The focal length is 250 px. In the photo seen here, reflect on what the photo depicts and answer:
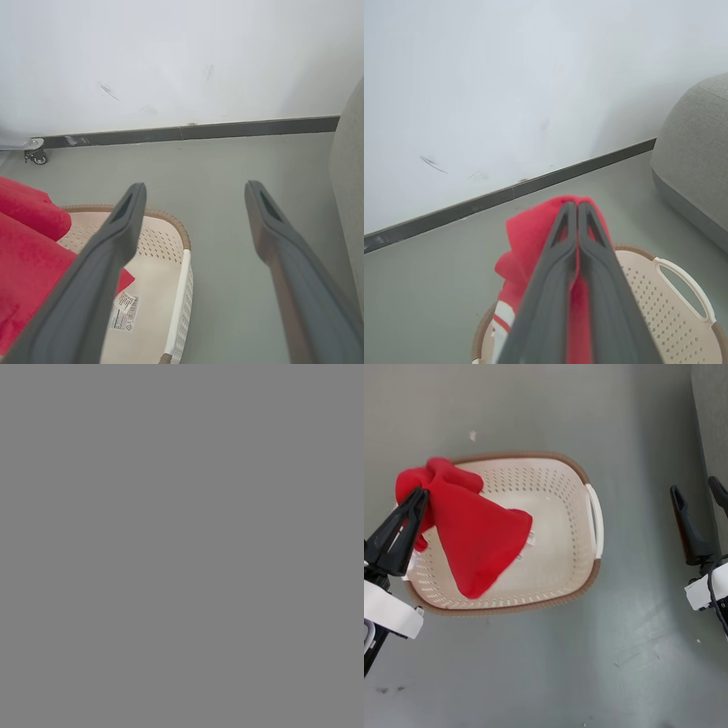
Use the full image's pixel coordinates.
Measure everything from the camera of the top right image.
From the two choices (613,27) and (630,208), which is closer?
(613,27)

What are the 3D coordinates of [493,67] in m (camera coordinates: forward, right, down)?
(0.478, -0.098, -0.215)

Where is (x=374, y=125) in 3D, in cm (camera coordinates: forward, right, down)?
(45.7, -29.2, -9.7)

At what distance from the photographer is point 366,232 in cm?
57.3

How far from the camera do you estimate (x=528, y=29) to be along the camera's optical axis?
1.510ft

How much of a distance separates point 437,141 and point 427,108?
69 millimetres

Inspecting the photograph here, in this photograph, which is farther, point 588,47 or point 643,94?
point 643,94

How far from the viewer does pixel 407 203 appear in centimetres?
57.4

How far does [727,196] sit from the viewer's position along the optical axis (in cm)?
41.8

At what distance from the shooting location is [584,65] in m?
0.553

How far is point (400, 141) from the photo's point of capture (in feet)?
1.613

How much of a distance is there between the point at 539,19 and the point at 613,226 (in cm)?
47.8

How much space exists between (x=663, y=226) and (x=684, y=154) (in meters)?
0.205

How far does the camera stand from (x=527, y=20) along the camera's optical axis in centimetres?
45.1

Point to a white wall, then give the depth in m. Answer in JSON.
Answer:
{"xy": [460, 75], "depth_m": 0.464}

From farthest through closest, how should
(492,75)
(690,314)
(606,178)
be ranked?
(606,178)
(492,75)
(690,314)

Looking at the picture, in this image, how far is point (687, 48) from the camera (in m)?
0.650

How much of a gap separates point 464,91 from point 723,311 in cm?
65.1
